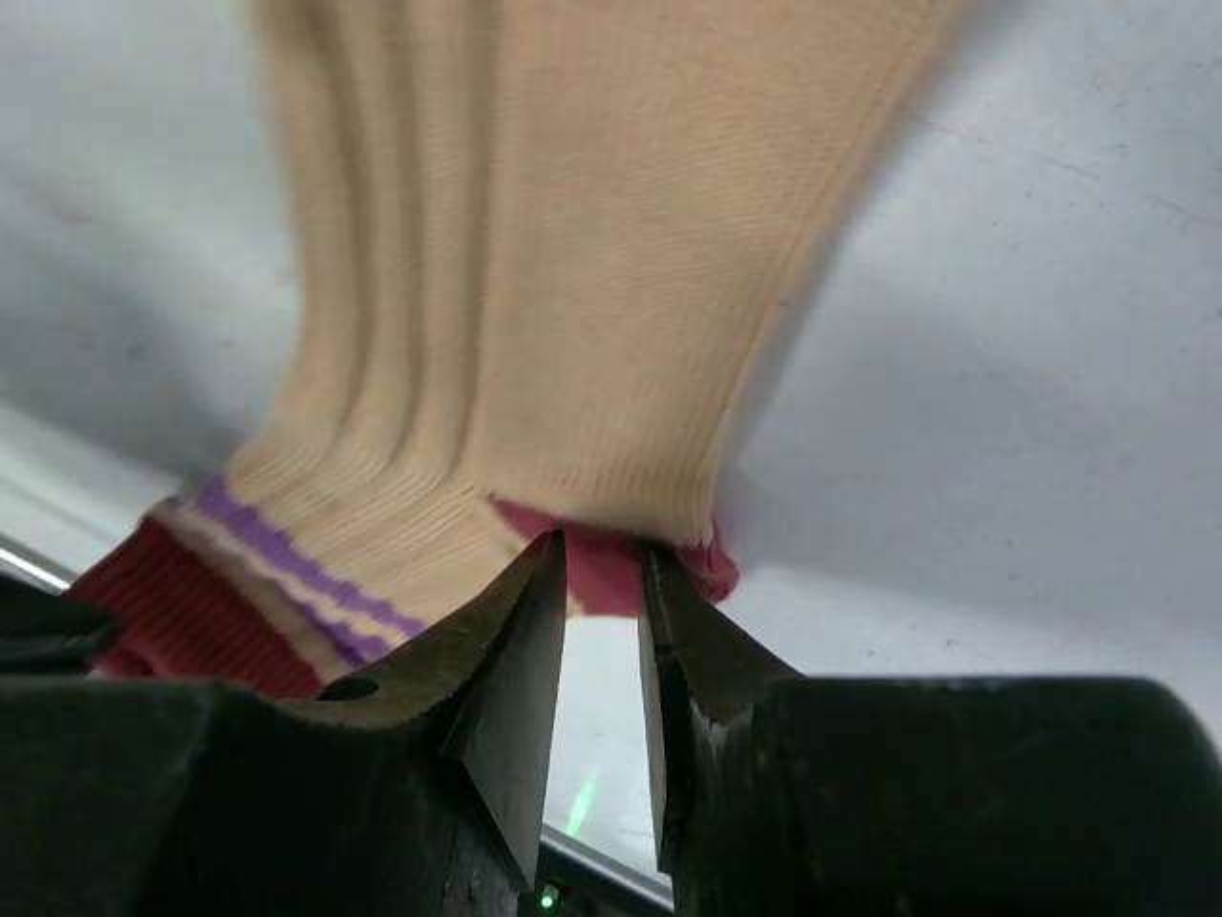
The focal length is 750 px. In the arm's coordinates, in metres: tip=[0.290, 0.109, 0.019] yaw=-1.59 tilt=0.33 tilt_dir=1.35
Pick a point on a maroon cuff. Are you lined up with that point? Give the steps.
Maroon cuff: at (188, 625)
Going straight down, the gripper lands at: (599, 547)
Offset right in the picture ≈ -0.114 m
Offset up in the picture ≈ -0.056 m
Picture right, in the arm's axes = (cos(yaw), sin(yaw)) = (cos(-1.59), sin(-1.59)) = (-0.019, -1.000)
Picture up, in the arm's axes = (-sin(yaw), cos(yaw)) = (1.000, -0.019)
Move = offset right × picture right + offset up × picture up = -0.114 × (-0.019, -1.000) + (-0.056) × (1.000, -0.019) = (-0.054, 0.115) m
Target = tip + move = (0.290, 0.109) + (-0.054, 0.115) = (0.236, 0.224) m
Length of the move = √((-0.054)² + 0.115²) = 0.127 m
Lined up (within 0.02 m)? 0.127 ≥ 0.02, so no
